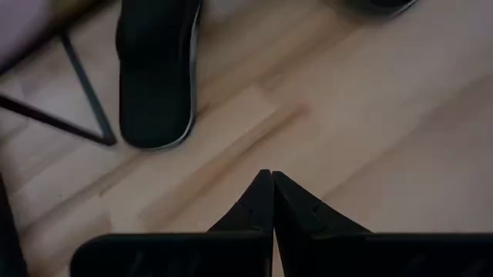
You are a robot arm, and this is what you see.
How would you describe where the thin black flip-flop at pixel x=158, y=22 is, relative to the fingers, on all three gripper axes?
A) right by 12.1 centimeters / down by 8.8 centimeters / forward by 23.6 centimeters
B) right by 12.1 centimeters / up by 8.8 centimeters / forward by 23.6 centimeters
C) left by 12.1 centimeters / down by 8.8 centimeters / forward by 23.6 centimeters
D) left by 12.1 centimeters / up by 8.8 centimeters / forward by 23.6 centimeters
D

